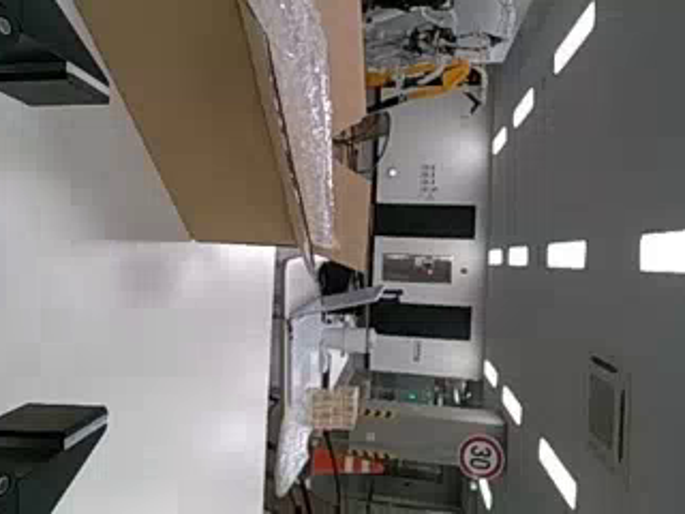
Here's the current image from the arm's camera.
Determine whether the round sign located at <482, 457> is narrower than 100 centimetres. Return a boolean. True
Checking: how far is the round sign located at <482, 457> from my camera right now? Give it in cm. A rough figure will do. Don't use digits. Four hundred seventy-three centimetres.
